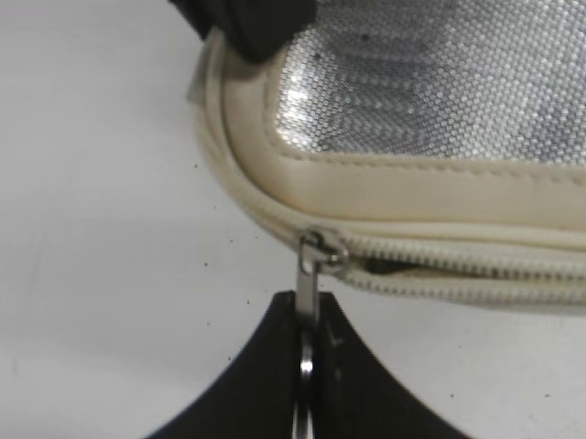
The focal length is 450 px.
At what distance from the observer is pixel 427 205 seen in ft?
0.302

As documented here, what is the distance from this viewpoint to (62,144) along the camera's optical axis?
0.972 ft

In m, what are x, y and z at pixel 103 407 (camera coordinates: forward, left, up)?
(0.272, 0.114, -0.121)

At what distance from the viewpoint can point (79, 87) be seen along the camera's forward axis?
295 millimetres

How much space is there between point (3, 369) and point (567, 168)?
1.113 feet

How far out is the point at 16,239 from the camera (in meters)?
0.301

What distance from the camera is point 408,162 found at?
0.094 metres

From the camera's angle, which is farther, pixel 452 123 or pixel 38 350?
pixel 38 350

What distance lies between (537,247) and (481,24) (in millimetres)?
46

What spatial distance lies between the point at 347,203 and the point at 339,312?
0.085ft

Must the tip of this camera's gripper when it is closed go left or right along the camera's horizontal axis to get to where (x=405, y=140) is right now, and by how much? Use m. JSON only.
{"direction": "right", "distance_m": 0.021}

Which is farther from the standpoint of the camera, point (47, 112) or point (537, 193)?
point (47, 112)

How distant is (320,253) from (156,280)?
0.647 feet

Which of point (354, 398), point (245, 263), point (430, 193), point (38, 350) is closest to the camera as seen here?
point (354, 398)

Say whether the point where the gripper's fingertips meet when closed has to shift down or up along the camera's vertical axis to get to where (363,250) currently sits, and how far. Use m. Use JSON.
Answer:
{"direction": "up", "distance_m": 0.022}

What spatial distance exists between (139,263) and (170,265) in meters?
0.021

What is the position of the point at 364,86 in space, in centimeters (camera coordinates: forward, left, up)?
(9.8, -1.6, 2.6)

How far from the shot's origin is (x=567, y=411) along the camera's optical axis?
0.668 feet

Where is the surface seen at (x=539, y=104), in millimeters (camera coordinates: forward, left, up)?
(88, -48, 19)

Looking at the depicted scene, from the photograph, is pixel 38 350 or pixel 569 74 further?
pixel 38 350

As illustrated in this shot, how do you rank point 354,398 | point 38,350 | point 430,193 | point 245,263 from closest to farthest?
point 354,398 → point 430,193 → point 245,263 → point 38,350

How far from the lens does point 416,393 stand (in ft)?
0.731

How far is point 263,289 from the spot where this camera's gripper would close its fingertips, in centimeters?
13.1

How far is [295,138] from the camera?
0.101 meters

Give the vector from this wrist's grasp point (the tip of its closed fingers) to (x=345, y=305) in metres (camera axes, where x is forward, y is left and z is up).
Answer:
(0.115, -0.025, -0.021)

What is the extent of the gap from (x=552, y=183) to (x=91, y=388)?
28.0cm

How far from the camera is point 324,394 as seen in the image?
76 mm
